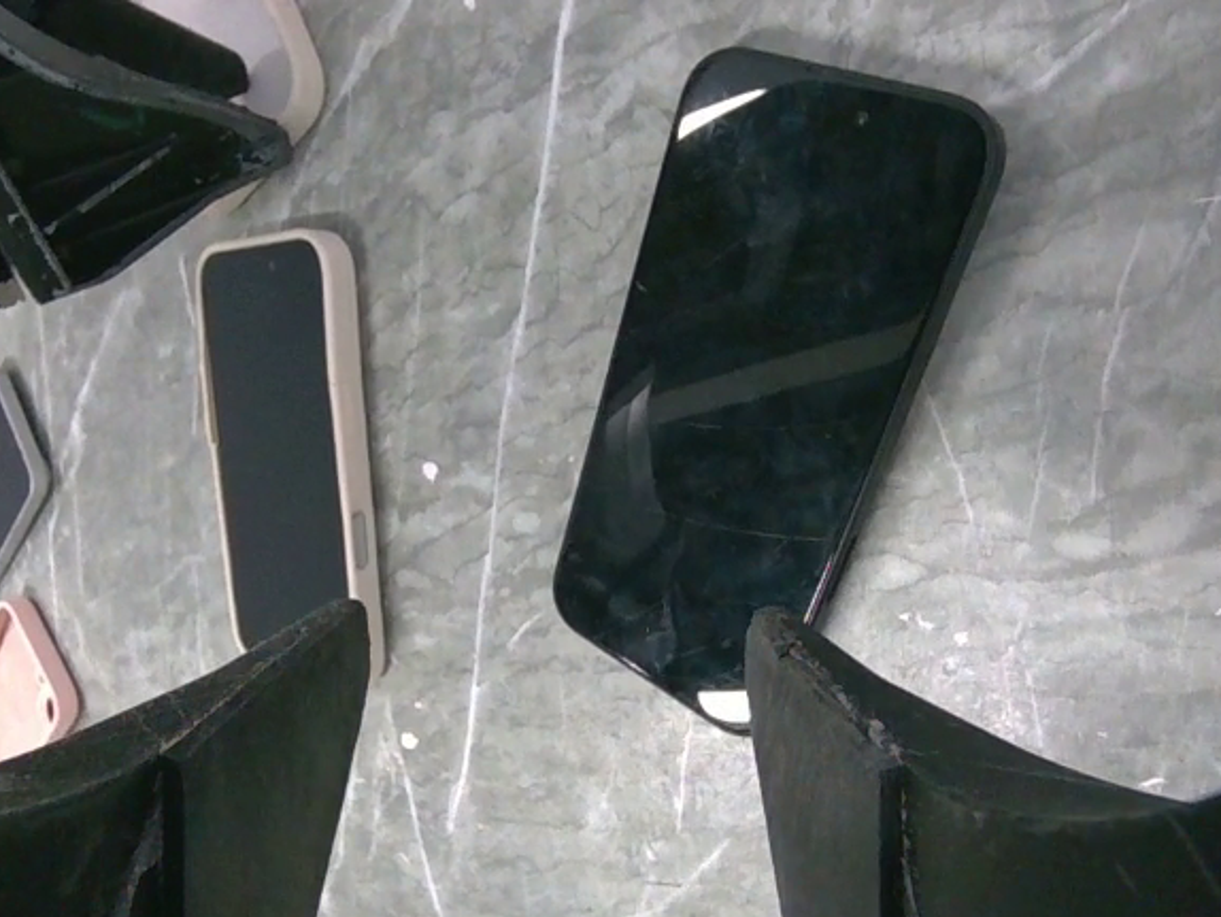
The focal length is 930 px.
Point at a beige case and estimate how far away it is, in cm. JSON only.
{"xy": [328, 245], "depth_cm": 28.0}
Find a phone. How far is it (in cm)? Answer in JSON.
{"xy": [830, 171], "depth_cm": 18.5}
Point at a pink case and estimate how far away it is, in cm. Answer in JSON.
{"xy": [15, 703], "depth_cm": 51.0}
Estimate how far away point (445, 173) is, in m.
0.26
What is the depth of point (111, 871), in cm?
7.1
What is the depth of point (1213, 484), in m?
0.16
